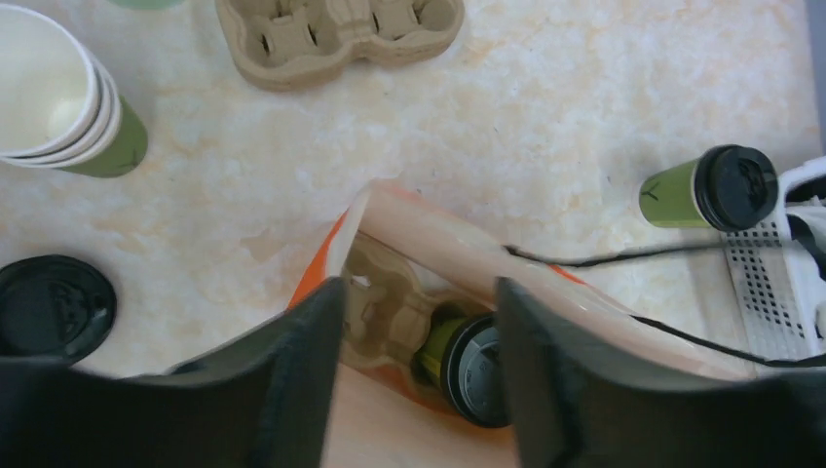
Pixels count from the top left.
The direct distance between the black lid @ (58,302) and the cup @ (715,192) works out to 596 millimeters.
Of the pair the cup @ (715,192) and the black lid @ (58,302), the one farther out is the cup.
Measured across, the cup @ (715,192) comes to 75 millimeters.
